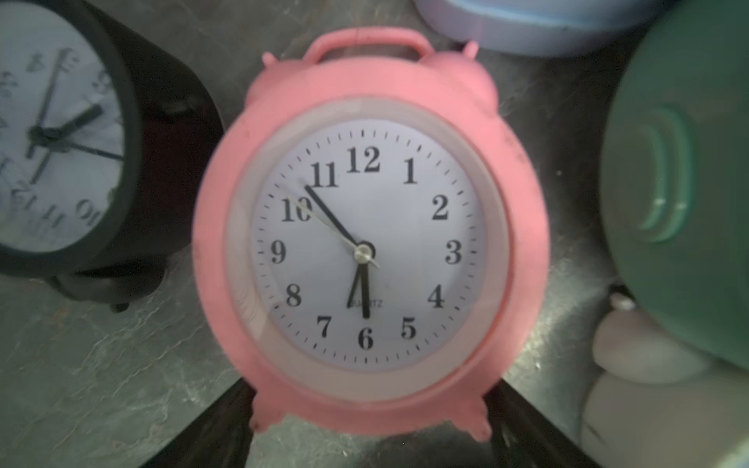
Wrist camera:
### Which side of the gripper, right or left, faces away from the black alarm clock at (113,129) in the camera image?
right

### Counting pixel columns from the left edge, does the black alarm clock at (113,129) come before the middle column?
yes

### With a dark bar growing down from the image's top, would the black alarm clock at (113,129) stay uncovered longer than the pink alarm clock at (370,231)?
no

